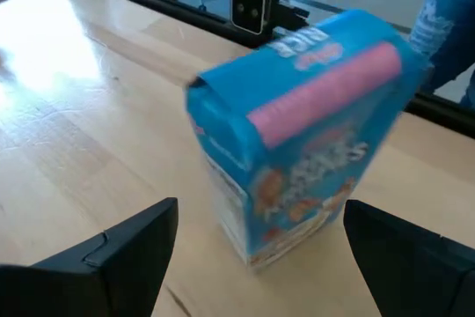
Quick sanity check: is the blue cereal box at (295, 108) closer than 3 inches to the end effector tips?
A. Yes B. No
A. Yes
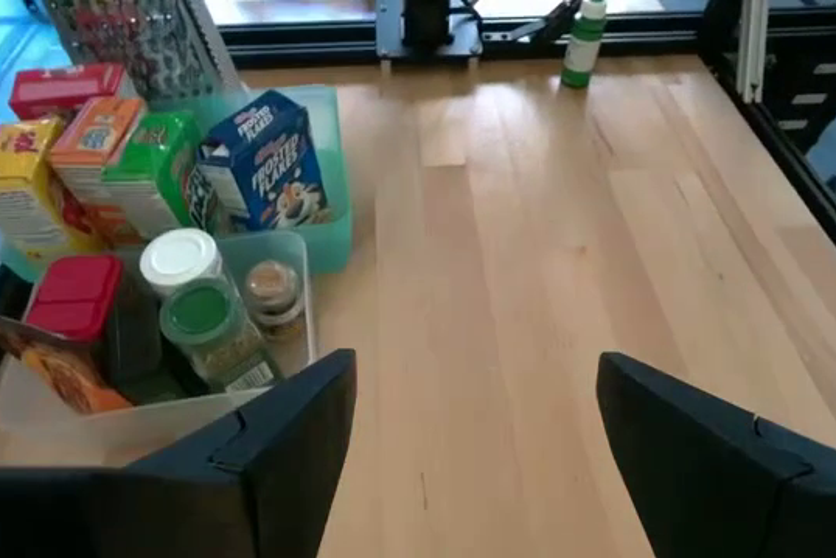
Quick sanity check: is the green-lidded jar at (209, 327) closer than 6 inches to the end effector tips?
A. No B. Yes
A. No
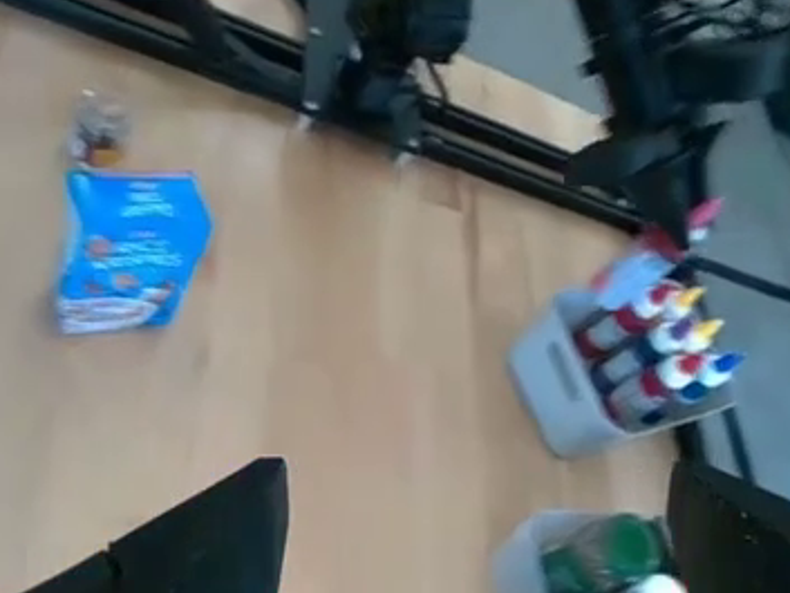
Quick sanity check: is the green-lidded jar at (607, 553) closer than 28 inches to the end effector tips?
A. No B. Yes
B. Yes
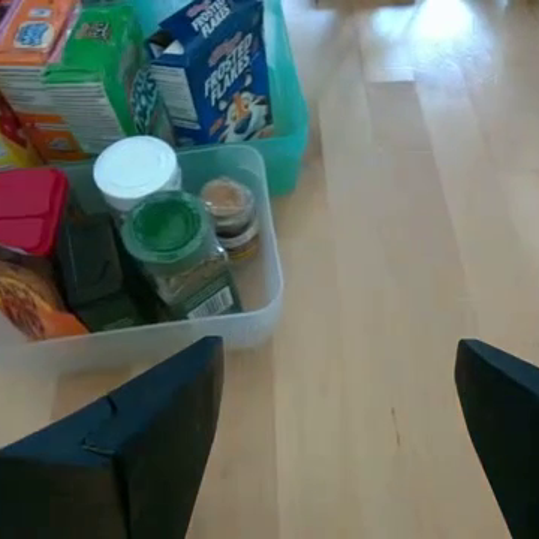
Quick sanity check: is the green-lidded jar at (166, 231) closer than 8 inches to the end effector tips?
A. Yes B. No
A. Yes
